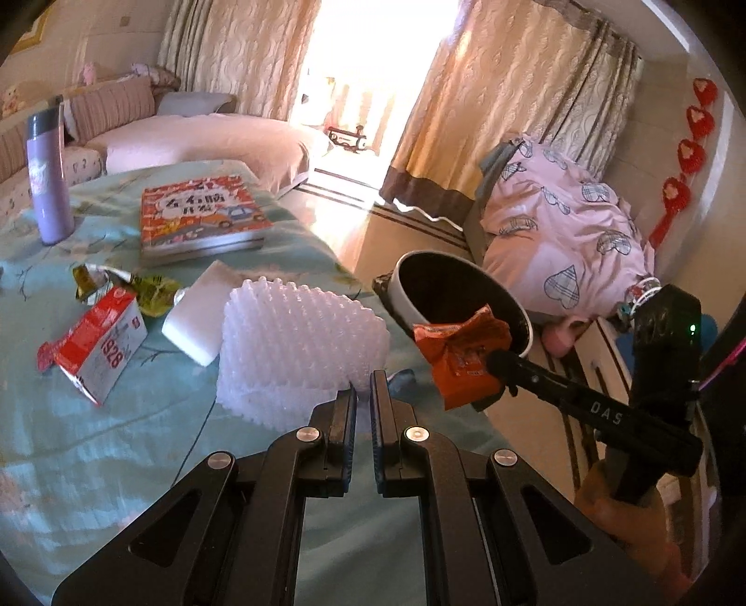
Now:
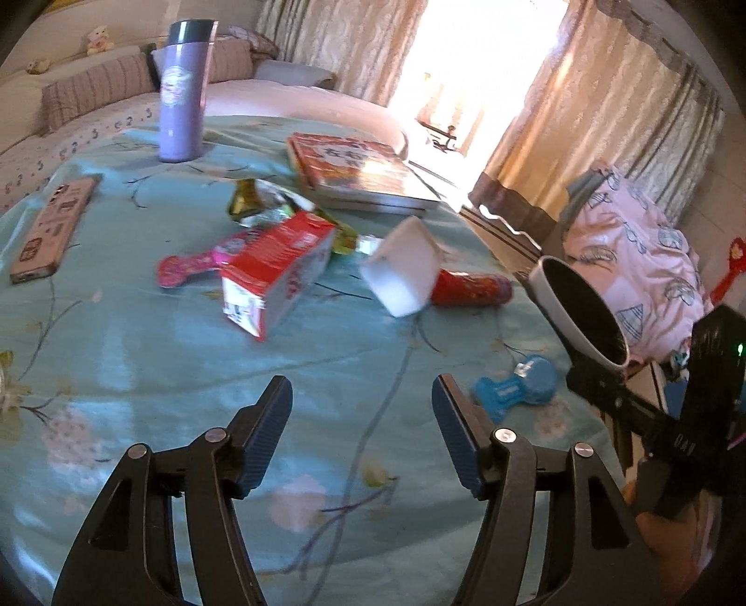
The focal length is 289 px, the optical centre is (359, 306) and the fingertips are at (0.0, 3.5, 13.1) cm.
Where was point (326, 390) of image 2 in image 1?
[143, 443]
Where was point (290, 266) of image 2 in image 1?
[97, 345]
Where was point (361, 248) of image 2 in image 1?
[179, 302]
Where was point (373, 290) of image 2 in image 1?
[178, 346]
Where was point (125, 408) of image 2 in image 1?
[31, 467]
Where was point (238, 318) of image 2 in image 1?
[82, 390]
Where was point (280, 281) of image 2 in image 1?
[92, 359]
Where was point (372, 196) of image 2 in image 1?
[196, 244]
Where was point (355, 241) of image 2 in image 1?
[173, 297]
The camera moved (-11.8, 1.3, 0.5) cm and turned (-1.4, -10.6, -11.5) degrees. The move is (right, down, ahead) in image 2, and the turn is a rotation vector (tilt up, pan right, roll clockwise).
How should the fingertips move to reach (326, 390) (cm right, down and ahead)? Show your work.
Same point in image 1: (143, 443)
Lens distortion: too large to triangulate
Depth by eye ≈ 16.6 cm
Right of the camera ≈ -2.0 cm
Down from the camera ≈ 5.0 cm
From the fingertips = (right, down, depth) − fingertips = (-2.0, 5.0, 16.6) − (0.0, 3.5, 13.1) = (-2.0, 1.5, 3.5) cm
Between the fingers? no
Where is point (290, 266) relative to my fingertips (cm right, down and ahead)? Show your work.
Same point in image 1: (97, 345)
Lens distortion: too large to triangulate
Depth by eye ≈ 16.3 cm
Right of the camera = (x − centre x) × depth ÷ focal length = (290 − 359) × 16.3 ÷ 289 = -3.9 cm
Down from the camera = (y − centre y) × depth ÷ focal length = (266 − 306) × 16.3 ÷ 289 = -2.3 cm
From the fingertips = (right, down, depth) − fingertips = (-3.9, -2.3, 16.3) − (0.0, 3.5, 13.1) = (-3.9, -5.8, 3.2) cm
Between the fingers? no
